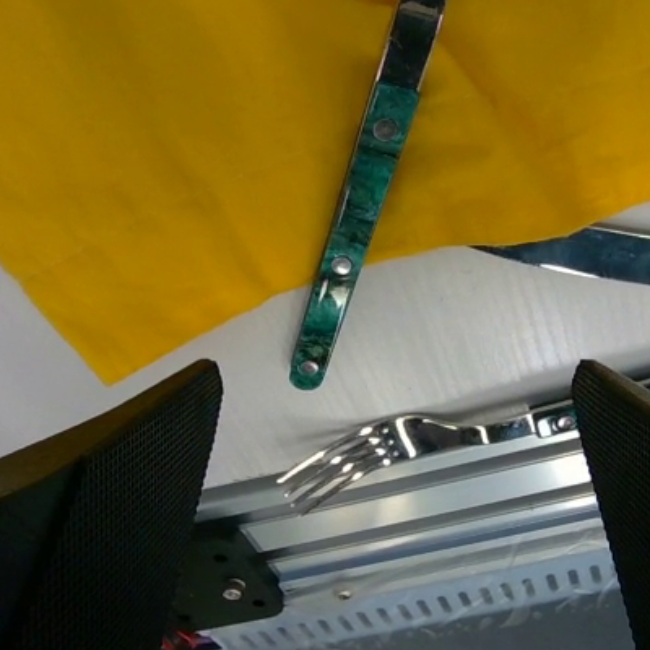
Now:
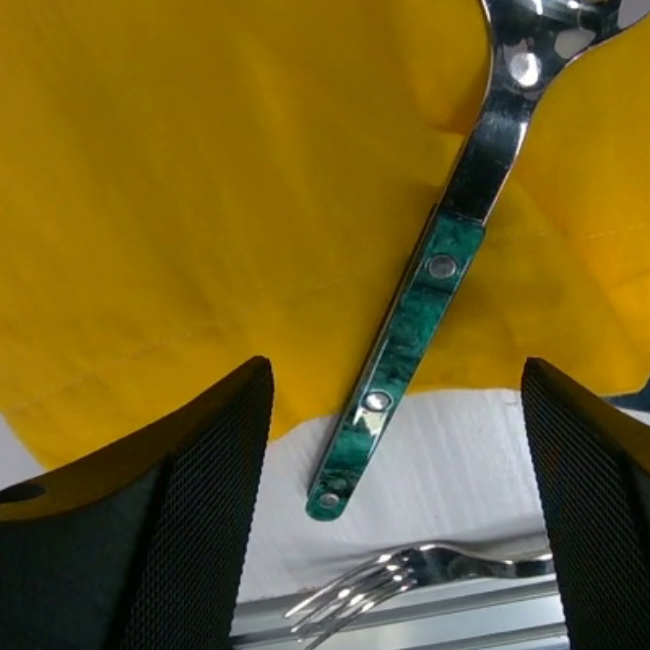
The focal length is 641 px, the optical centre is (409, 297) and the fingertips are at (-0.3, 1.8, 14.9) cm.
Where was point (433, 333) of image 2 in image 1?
[384, 196]
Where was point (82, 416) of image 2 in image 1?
[85, 283]
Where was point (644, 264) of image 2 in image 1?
[567, 128]
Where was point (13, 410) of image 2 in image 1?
[27, 277]
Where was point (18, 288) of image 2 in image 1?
[25, 165]
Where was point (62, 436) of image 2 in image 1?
[70, 300]
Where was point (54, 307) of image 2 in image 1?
[57, 183]
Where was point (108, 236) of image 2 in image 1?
[99, 115]
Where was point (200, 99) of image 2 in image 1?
out of view
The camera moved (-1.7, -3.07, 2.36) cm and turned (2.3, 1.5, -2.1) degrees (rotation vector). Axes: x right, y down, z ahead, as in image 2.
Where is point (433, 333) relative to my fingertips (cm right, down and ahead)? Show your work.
Same point in image 1: (384, 196)
Lens distortion: small
Without the rotation = (384, 196) rotated by (-2.3, -1.5, 2.1) degrees = (371, 221)
Shift in y = 221 − 333 = -112 px
Pixels from centre = 221 − 297 = -76 px
Depth = (focal length × move down − pixels from centre × move ahead) / shift = (641 × (-3.07) − (-76) × 2.36) / (-112) = (-1967.87 − (-179.36)) / (-112) = -1788.51 / (-112) = 16.0 cm
Right of the camera = (x − centre x) × depth / focal length = (433 − 409) × 16.0 / 641 = 0.6 cm
Down from the camera = (y − centre y) × depth / focal length = (333 − 297) × 16.0 / 641 = 0.9 cm
Offset = (right, down, depth) − fingertips = (0.6, 0.9, 16.0) − (-0.3, 1.8, 14.9) = (0.9, -0.9, 1.1) cm
Between the fingers? maybe
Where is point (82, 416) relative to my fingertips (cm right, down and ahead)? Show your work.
Same point in image 1: (85, 283)
Lens distortion: small
Without the rotation = (85, 283) rotated by (-2.3, -1.5, 2.1) degrees = (64, 296)
Shift in y = 296 − 416 = -120 px
Pixels from centre = 296 − 297 = -1 px
Depth = (focal length × move down − pixels from centre × move ahead) / shift = (641 × (-3.07) − (-1) × 2.36) / (-120) = (-1967.87 − (-2.36)) / (-120) = -1965.51 / (-120) = 16.4 cm
Right of the camera = (x − centre x) × depth / focal length = (82 − 409) × 16.4 / 641 = -8.4 cm
Down from the camera = (y − centre y) × depth / focal length = (416 − 297) × 16.4 / 641 = 3.0 cm
Offset = (right, down, depth) − fingertips = (-8.4, 3.0, 16.4) − (-0.3, 1.8, 14.9) = (-8.1, 1.2, 1.5) cm
Between the fingers? no
